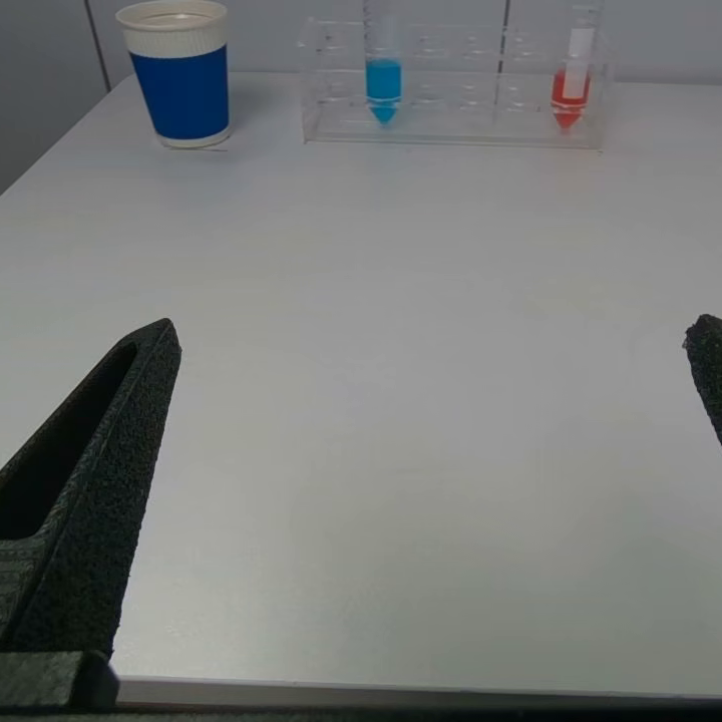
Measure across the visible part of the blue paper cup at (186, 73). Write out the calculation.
Real size: about 6.7 cm
Endpoints: (134, 75), (227, 72)
Apparent size = sqrt((227 - 134)^2 + (75 - 72)^2) = 93 px
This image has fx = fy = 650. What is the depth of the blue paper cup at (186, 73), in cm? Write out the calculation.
Depth = focal length * real size / apparent size = 650 * 6.7 / 93 = 46.8 cm
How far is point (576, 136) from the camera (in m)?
0.522
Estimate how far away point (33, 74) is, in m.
0.696
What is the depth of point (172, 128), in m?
0.498
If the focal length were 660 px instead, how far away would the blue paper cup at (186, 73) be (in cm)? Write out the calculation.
Depth = focal length * real size / apparent size = 660 * 6.7 / 93 = 47.5 cm
